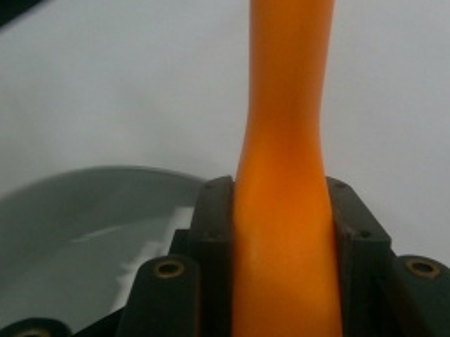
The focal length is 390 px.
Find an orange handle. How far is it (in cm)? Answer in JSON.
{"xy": [286, 284], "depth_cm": 7.4}
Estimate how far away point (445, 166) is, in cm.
18.1
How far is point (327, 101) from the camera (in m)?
0.21
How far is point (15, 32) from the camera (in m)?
0.30
